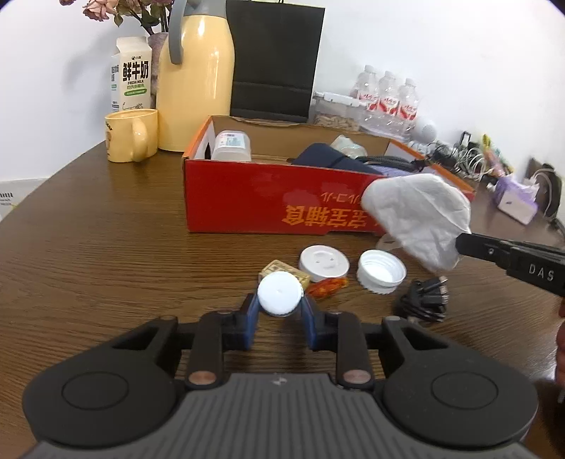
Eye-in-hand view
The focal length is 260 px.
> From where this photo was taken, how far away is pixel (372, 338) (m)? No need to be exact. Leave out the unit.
0.09
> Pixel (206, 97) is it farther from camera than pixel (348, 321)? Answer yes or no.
Yes.
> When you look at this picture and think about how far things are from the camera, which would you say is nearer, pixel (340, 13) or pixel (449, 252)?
pixel (449, 252)
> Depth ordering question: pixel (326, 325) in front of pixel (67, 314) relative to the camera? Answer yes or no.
Yes.
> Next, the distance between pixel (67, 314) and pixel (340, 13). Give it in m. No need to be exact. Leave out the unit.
0.78
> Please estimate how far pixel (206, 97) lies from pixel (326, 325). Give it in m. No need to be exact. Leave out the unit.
0.42
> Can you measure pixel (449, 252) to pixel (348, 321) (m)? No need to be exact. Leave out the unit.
0.16
